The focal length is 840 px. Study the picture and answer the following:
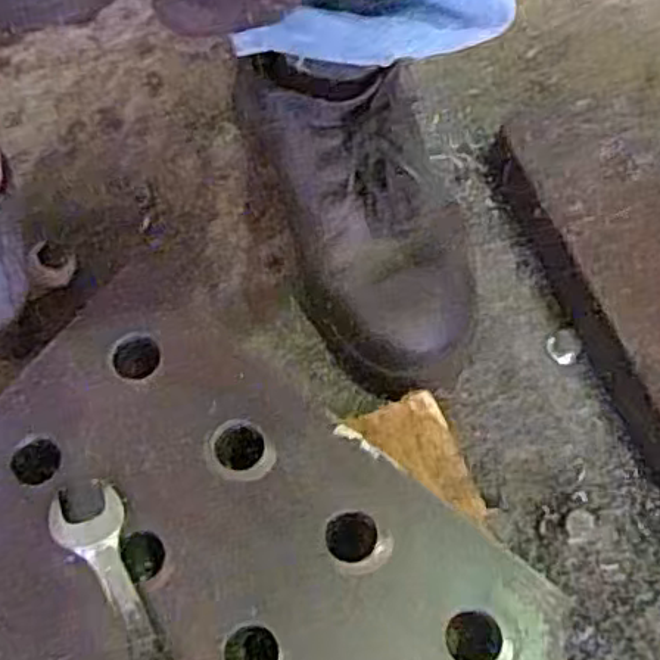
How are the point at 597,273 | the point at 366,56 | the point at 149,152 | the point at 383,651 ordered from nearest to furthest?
the point at 383,651, the point at 366,56, the point at 597,273, the point at 149,152

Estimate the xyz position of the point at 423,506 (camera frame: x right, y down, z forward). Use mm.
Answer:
(46, 87, 411)

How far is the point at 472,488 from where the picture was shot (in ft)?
1.531

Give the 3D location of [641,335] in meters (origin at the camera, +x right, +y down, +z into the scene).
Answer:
(0.187, 0.004, 0.514)

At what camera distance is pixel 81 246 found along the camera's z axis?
21.98 inches

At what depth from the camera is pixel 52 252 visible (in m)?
0.554

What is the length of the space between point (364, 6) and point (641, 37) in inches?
12.42

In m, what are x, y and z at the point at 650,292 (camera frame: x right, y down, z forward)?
(0.196, -0.022, 0.526)

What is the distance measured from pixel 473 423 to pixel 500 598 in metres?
0.160

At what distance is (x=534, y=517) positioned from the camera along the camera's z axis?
20.16 inches

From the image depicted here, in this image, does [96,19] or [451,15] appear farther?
[96,19]

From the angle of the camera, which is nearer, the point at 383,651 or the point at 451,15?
the point at 383,651

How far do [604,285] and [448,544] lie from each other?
0.211m

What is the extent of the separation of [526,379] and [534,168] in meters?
0.136

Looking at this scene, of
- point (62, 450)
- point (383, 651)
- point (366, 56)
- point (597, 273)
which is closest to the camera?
point (383, 651)

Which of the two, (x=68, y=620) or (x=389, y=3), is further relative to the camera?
(x=389, y=3)

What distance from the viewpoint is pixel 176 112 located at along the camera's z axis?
0.615m

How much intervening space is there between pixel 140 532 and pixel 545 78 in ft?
1.489

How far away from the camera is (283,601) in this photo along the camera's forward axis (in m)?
0.397

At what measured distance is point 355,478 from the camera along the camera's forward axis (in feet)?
1.376

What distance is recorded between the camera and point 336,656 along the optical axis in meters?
0.386

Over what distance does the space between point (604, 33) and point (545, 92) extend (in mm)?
74

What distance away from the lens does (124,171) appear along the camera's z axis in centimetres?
59.1
